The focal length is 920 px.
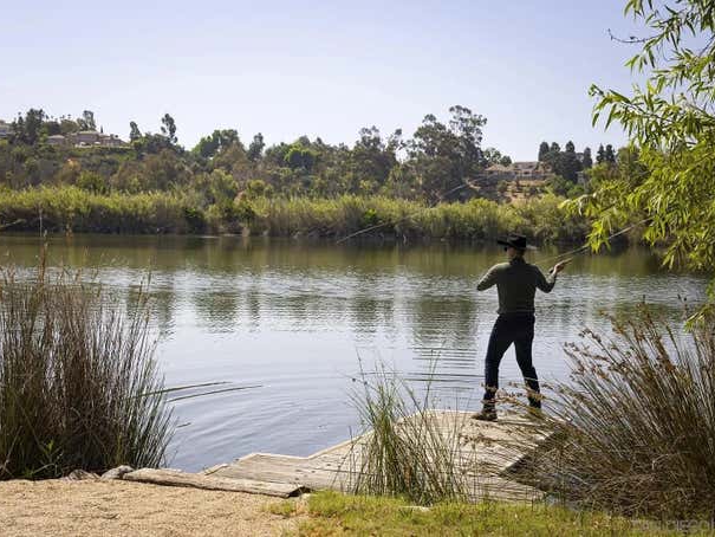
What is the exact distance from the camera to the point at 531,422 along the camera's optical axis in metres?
7.39

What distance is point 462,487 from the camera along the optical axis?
24.2 ft

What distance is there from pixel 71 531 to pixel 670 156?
5.62 m

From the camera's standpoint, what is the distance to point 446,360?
676 inches

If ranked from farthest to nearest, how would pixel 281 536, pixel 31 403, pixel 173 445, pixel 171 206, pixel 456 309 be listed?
pixel 171 206
pixel 456 309
pixel 173 445
pixel 31 403
pixel 281 536

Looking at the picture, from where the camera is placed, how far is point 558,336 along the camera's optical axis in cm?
2057

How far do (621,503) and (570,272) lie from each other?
3419 centimetres

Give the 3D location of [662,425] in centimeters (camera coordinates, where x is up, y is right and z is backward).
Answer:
(-111, 217, -655)

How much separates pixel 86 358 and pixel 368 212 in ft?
185

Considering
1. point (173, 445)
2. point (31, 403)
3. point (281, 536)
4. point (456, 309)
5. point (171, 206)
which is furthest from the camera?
point (171, 206)

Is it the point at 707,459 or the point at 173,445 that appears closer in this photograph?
the point at 707,459

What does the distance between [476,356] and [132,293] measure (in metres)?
12.2

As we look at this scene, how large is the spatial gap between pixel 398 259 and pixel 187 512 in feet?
131

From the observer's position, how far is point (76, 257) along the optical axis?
40078mm

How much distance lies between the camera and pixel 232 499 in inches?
277

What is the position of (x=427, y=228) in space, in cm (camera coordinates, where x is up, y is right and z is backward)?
(278, 489, -6448)

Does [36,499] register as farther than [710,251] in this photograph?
No

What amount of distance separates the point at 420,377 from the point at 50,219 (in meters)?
54.3

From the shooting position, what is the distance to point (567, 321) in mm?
23283

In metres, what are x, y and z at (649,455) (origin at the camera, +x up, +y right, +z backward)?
(-1.33, 2.08, -6.55)

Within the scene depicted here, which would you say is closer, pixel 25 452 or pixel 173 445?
pixel 25 452

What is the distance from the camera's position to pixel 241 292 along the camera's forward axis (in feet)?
94.8

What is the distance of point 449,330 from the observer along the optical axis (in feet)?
69.6
